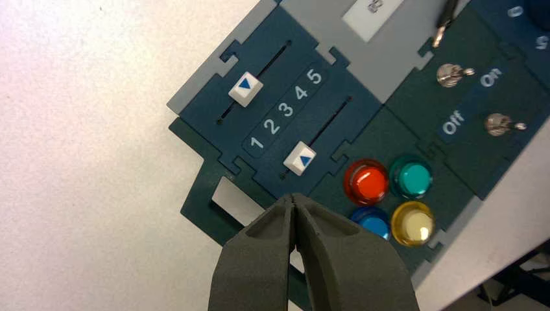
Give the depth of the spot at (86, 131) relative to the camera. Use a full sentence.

The camera sees the spot at (86, 131) at a depth of 0.254 metres.

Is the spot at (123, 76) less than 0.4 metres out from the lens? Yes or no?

yes

